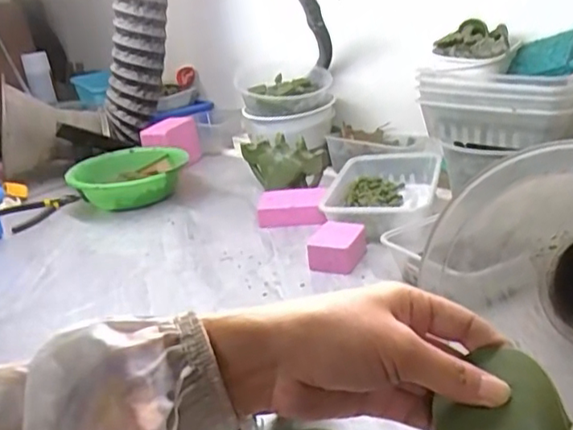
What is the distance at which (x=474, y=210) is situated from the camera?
0.423 metres

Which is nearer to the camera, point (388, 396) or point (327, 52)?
point (388, 396)

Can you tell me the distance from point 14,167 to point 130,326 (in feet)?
3.633

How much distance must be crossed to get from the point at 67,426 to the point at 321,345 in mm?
111

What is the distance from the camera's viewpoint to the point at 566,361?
1.500ft

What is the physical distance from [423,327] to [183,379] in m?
0.133

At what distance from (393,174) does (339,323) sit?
67.9 centimetres

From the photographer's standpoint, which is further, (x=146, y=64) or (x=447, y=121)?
(x=146, y=64)

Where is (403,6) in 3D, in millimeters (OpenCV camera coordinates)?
(233, -415, 1153)

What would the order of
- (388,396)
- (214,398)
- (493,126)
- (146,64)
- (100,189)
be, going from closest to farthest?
1. (214,398)
2. (388,396)
3. (493,126)
4. (100,189)
5. (146,64)

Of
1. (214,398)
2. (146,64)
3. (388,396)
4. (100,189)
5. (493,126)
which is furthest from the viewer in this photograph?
(146,64)

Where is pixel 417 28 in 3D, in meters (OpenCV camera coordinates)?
(0.271, -0.386, 1.201)

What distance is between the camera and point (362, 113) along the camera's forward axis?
46.22 inches

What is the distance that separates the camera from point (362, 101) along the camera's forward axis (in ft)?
3.813

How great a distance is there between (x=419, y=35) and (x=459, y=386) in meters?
1.053

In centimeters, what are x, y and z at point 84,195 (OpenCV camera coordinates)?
(-34.7, -3.4, 102.0)

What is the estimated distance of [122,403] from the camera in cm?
23.6

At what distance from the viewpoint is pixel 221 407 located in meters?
0.267

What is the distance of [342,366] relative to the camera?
10.78 inches

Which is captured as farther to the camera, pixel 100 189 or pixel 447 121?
pixel 100 189

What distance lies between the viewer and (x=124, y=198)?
0.963m

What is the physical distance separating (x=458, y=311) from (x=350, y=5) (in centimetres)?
79.1

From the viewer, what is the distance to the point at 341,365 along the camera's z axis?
10.78 inches
